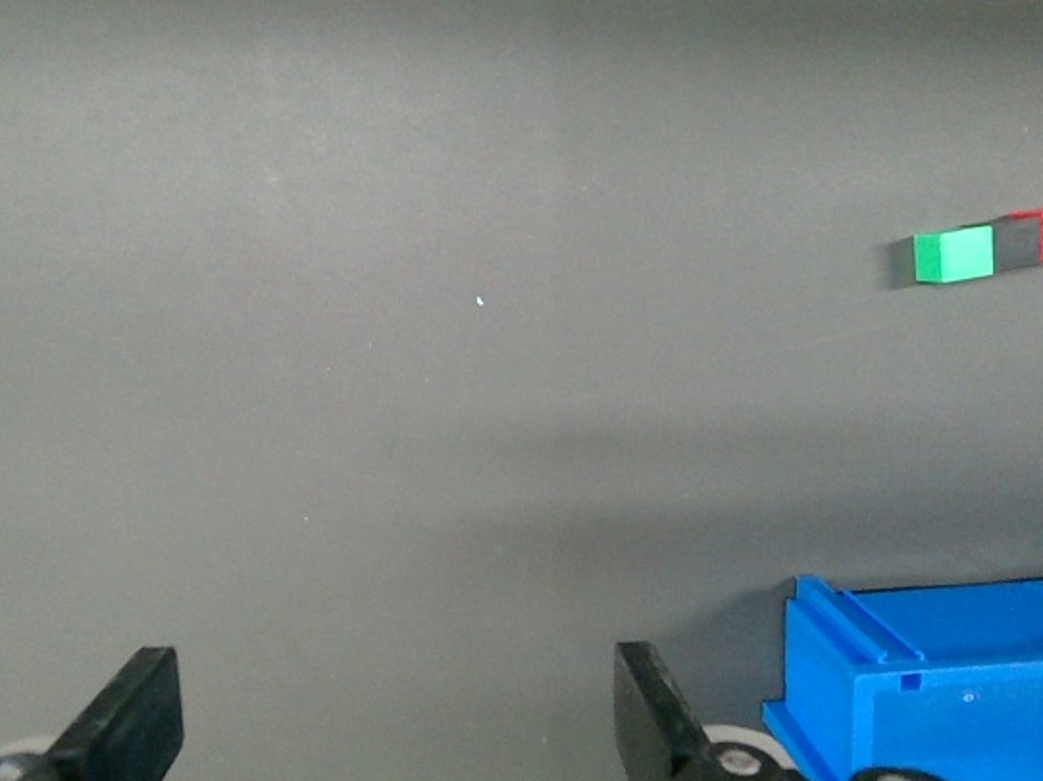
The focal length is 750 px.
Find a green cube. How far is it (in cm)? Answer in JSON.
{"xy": [951, 254], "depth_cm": 52.7}
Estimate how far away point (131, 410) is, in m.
0.594
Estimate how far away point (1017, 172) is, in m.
0.547
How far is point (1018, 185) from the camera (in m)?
0.549
